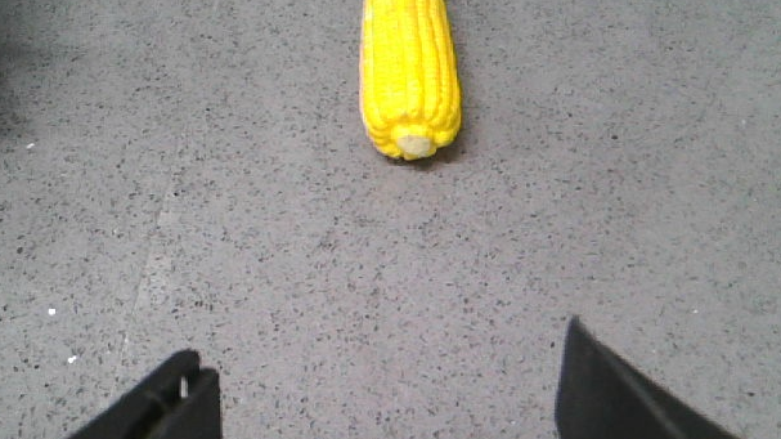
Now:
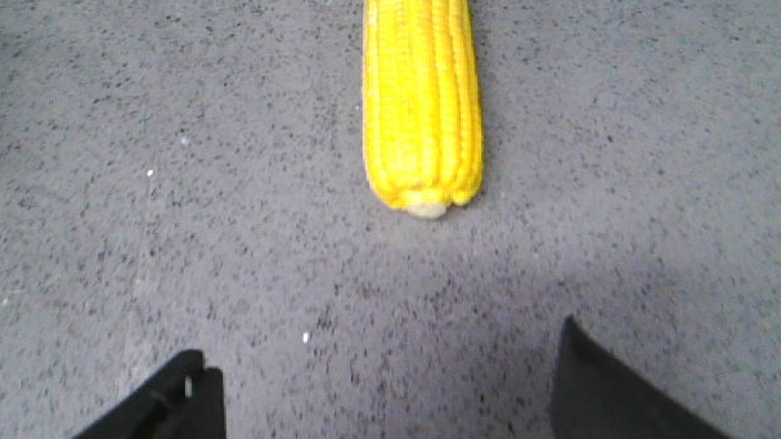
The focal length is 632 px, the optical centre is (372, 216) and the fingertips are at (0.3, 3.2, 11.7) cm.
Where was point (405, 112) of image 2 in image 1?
[394, 63]
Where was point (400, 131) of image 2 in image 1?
[390, 77]
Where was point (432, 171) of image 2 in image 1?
[417, 104]
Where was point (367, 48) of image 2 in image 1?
[364, 35]
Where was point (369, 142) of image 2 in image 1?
[365, 93]
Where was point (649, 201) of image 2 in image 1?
[606, 157]
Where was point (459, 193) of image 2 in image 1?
[441, 132]
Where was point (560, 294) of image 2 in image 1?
[533, 223]
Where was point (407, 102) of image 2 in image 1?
[396, 57]
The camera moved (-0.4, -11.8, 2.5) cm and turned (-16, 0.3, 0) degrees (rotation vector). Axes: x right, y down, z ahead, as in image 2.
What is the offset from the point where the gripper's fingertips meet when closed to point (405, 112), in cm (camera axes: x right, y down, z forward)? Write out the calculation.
In image 1: (394, 63)
Lens distortion: small
Corrected for the turn = (394, 63) rotated by (16, -0.3, 0) degrees = (393, -143)
Parallax in y = -143 - 112 = -255 px
Pixels from centre = -143 - 216 = -359 px
Depth = (focal length * move down - pixels from centre * move ahead) / parallax = (632 * (-11.8) - (-359) * 2.5) / (-255) = (-7457.6 - (-897.5)) / (-255) = -6560.1 / (-255) = 25.7 cm
Right of the camera = (x - centre x) * depth / focal length = (405 - 372) * 25.7 / 632 = 1.3 cm
Down from the camera = (y - centre y) * depth / focal length = (112 - 216) * 25.7 / 632 = -4.2 cm
From the fingertips = (right, down, depth) - fingertips = (1.3, -4.2, 25.7) - (0.3, 3.2, 11.7) = (1.0, -7.4, 14.0) cm
If I closed now, would that point be between the fingertips? no
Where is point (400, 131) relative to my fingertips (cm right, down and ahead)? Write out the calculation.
In image 1: (390, 77)
Lens distortion: small
Corrected for the turn = (390, 77) rotated by (16, -0.3, 0) degrees = (388, -126)
Parallax in y = -126 - 131 = -257 px
Pixels from centre = -126 - 216 = -342 px
Depth = (focal length * move down - pixels from centre * move ahead) / parallax = (632 * (-11.8) - (-342) * 2.5) / (-257) = (-7457.6 - (-855)) / (-257) = -6602.6 / (-257) = 25.7 cm
Right of the camera = (x - centre x) * depth / focal length = (400 - 372) * 25.7 / 632 = 1.1 cm
Down from the camera = (y - centre y) * depth / focal length = (131 - 216) * 25.7 / 632 = -3.5 cm
From the fingertips = (right, down, depth) - fingertips = (1.1, -3.5, 25.7) - (0.3, 3.2, 11.7) = (0.8, -6.7, 14.0) cm
If I closed now, would that point be between the fingertips? no
